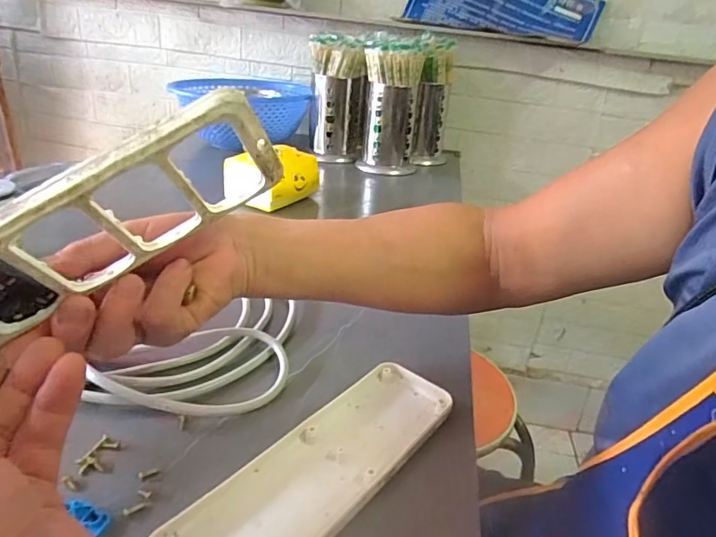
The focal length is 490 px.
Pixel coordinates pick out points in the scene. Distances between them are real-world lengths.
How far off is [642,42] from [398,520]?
3.909 ft

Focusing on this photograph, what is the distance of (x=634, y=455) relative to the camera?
0.962ft

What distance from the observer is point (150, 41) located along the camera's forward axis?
1.111 meters

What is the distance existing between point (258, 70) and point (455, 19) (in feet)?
1.542

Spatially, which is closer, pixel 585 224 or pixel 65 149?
pixel 585 224

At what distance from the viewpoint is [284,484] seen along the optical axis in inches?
12.28

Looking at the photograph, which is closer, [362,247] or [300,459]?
[300,459]

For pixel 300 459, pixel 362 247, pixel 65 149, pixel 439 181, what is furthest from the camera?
pixel 65 149

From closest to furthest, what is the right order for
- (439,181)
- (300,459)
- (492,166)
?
(300,459) < (439,181) < (492,166)

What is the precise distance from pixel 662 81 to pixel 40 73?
1.423m

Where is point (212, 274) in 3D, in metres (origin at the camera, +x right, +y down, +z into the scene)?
(-0.096, 0.003, 0.334)

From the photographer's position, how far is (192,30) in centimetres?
108.7

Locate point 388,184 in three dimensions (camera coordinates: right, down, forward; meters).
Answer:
(0.058, -0.156, 0.895)

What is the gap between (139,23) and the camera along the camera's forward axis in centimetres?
109.8

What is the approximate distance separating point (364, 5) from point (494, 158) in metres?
0.470

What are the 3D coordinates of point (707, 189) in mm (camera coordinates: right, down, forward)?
(184, -42, 247)

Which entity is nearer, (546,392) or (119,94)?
(119,94)

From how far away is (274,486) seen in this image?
310mm

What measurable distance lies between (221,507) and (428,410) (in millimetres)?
152

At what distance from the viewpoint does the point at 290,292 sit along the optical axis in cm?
36.5

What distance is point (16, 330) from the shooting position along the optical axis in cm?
27.8

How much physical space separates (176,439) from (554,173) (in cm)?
103.3

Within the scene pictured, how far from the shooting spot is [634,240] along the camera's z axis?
0.960ft
